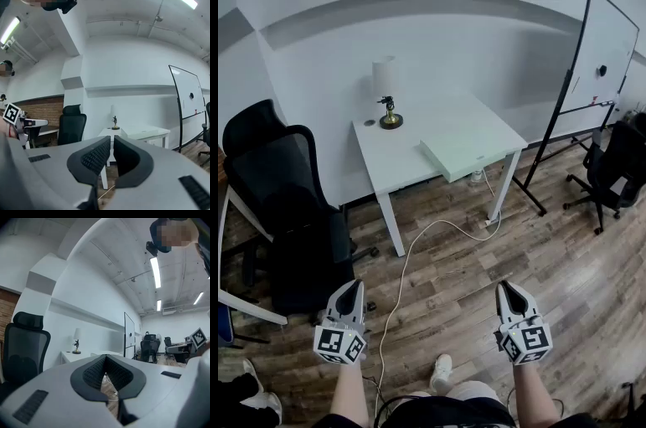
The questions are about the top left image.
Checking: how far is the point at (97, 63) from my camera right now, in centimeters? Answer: 132.0 centimeters
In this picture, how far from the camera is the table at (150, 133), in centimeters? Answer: 52.4 centimeters
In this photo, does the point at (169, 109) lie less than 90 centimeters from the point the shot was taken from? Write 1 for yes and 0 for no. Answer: 0
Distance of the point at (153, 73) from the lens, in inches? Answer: 45.6 inches
